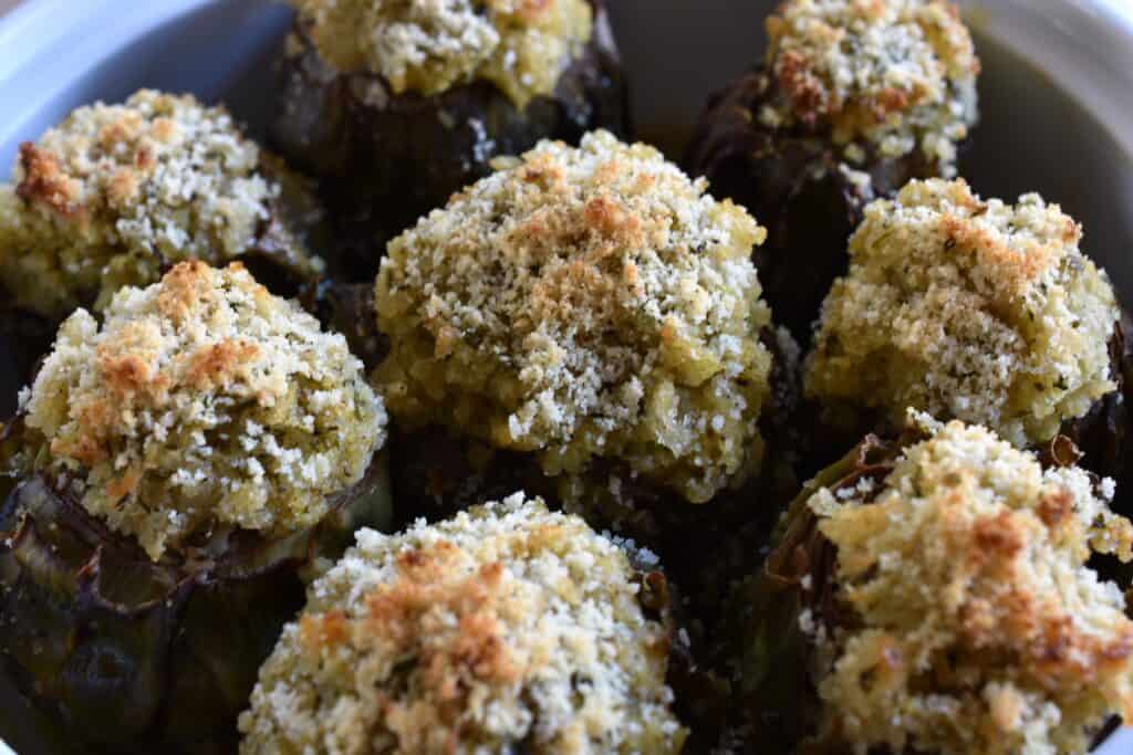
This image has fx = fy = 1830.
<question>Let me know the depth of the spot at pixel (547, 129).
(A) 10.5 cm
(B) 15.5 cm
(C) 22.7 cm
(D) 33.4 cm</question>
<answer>(D) 33.4 cm</answer>
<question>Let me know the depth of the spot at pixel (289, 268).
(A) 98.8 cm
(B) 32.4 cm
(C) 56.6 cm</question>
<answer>(B) 32.4 cm</answer>
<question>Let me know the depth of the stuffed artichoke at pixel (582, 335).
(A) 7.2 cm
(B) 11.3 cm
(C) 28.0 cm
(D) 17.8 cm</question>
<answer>(C) 28.0 cm</answer>
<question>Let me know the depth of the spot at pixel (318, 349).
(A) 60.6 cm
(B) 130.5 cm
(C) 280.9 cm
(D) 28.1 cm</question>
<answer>(D) 28.1 cm</answer>
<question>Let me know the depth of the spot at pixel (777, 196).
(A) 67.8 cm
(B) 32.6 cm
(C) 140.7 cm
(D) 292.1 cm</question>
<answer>(B) 32.6 cm</answer>
